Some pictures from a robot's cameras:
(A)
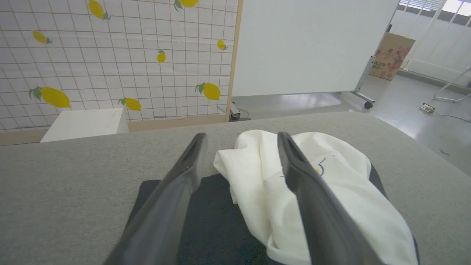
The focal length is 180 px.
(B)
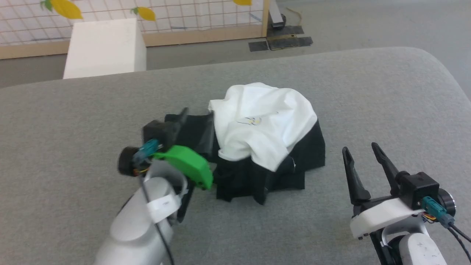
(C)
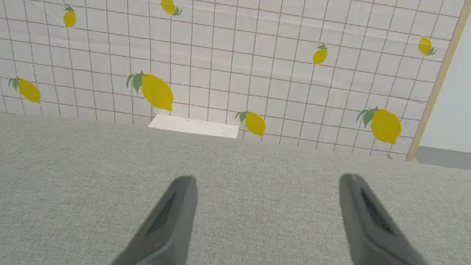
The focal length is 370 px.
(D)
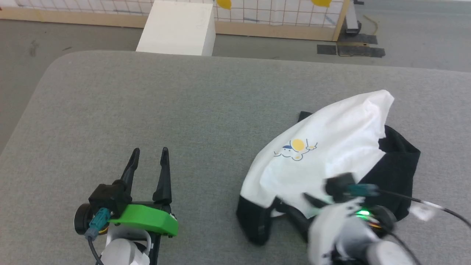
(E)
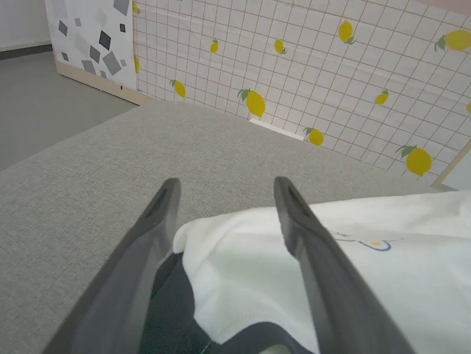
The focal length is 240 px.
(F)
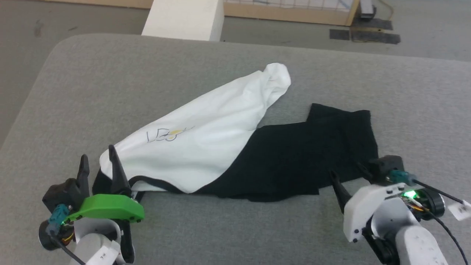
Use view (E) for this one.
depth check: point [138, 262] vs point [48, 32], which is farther point [48, 32]
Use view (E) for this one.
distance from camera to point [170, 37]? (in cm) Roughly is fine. 89
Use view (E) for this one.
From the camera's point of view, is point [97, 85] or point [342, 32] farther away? point [97, 85]
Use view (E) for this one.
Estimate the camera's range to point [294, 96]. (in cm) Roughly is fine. 86
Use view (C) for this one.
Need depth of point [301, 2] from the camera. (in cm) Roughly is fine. 82
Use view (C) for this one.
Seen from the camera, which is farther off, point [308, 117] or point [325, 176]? point [308, 117]
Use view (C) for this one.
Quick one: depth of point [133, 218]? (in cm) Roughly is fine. 28
